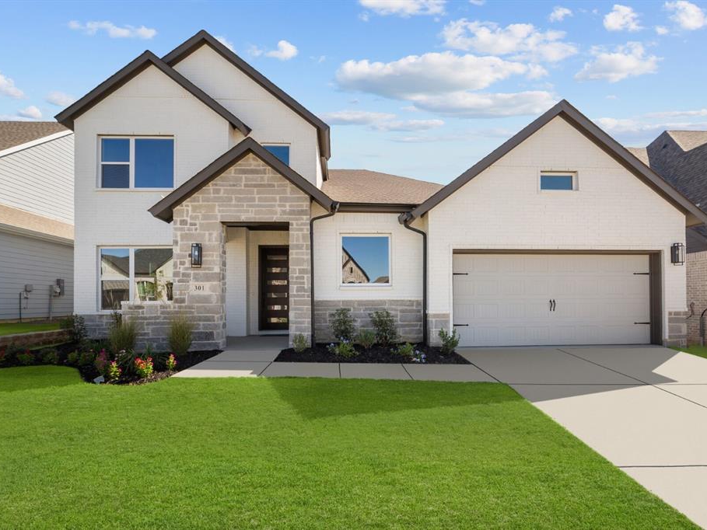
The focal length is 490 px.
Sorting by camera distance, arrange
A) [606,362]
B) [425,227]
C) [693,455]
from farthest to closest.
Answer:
1. [425,227]
2. [606,362]
3. [693,455]

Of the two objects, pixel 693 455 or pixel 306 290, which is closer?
pixel 693 455

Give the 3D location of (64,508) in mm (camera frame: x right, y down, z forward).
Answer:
(-2255, 1901, 3875)

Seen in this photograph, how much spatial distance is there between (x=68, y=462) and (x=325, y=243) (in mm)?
8310

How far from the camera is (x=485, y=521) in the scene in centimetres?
362

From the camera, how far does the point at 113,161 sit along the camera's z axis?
13.6 meters

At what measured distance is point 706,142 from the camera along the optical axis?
21076 mm

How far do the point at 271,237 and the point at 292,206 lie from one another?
324 cm

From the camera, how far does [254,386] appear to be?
7.78 meters

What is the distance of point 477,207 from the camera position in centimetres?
1181

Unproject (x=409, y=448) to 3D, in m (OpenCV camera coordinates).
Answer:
(0.58, 1.90, 5.08)

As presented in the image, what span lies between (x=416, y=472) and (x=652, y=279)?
10.7 meters

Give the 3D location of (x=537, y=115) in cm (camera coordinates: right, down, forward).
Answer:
(452, -368, 1194)

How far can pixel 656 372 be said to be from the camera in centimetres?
900

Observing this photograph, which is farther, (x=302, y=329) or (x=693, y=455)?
(x=302, y=329)

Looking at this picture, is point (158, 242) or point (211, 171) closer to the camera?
point (211, 171)

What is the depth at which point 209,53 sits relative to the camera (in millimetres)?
14563

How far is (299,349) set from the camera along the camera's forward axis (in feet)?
36.1

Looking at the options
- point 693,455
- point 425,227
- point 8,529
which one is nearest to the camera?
point 8,529

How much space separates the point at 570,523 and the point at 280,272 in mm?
12045

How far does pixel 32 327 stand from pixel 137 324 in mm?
3775

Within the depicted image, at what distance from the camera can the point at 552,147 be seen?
11.9 meters

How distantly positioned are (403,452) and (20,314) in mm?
15711
